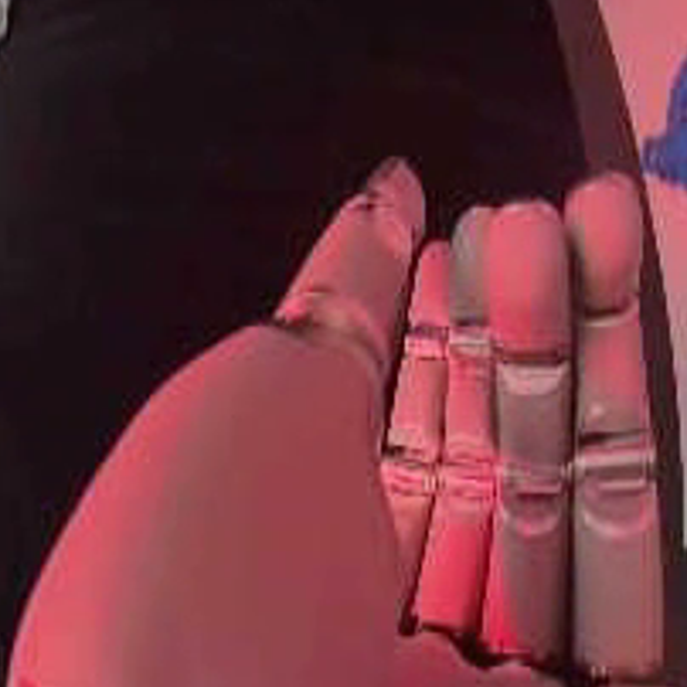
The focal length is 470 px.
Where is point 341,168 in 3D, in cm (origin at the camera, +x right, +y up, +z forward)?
(-0.2, 22.9, 73.1)

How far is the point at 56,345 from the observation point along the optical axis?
727 mm

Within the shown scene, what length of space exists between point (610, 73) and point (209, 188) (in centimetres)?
65.5

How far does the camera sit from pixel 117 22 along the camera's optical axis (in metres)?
1.040

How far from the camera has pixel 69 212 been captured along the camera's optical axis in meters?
0.827

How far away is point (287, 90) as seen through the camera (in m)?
0.819

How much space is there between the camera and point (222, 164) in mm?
784

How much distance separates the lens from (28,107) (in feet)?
3.282

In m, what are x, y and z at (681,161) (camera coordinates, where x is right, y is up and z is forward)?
(0.158, 0.068, 0.176)

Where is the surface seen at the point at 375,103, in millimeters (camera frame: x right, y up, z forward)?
(58, 337, 768)

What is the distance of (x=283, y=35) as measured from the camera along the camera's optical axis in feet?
2.876

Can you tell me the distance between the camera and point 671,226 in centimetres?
21.5

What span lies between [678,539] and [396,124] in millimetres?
672

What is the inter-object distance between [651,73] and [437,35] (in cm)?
67.4

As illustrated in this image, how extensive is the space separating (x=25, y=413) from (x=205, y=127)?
1.786 feet

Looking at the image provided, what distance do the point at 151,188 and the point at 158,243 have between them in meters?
0.110

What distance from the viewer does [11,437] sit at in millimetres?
686

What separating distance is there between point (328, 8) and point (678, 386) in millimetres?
913
